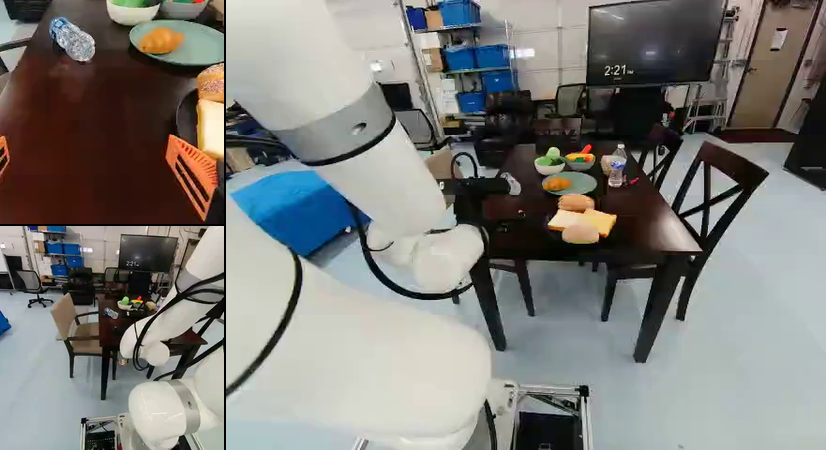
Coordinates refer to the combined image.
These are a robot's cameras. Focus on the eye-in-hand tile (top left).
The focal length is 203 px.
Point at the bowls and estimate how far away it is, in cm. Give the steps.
Location: (130, 14)
Edges: (107, 7), (153, 17)
Span in pixels = sqrt((153 - 107)^2 + (17 - 7)^2) = 47 px
Real span: about 13.8 cm
Depth = focal length * real span / span in pixels = 203 * 13.8 / 47 = 59.6 cm
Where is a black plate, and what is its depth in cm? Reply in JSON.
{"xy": [186, 119], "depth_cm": 32.0}
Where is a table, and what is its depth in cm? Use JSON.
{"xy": [92, 119], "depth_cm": 32.7}
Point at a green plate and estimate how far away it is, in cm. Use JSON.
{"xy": [207, 46], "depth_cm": 51.2}
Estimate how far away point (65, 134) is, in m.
0.30
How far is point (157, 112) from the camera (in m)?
0.34
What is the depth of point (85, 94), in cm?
37.5
